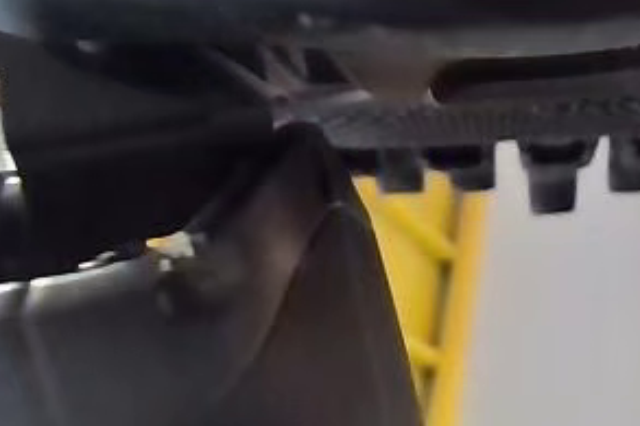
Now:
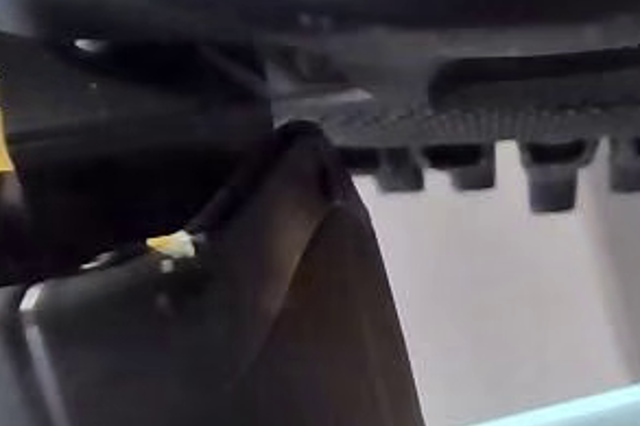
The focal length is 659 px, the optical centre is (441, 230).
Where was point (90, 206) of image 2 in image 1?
on the gripper
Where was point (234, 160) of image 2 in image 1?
on the gripper
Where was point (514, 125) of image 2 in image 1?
on the gripper
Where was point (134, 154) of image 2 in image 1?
on the gripper
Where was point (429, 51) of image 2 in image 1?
on the gripper
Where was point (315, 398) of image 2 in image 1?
on the gripper
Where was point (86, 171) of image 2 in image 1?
on the gripper
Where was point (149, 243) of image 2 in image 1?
on the gripper
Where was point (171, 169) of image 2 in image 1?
on the gripper
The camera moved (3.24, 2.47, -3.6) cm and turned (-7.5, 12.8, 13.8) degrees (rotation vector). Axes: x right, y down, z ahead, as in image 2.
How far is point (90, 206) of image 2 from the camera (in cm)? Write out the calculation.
Same point in image 1: it moves with the camera, so can't triangulate
Estimated depth: about 6.8 cm
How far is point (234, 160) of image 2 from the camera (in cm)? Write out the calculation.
Same point in image 1: it moves with the camera, so can't triangulate
Estimated depth: about 6.8 cm
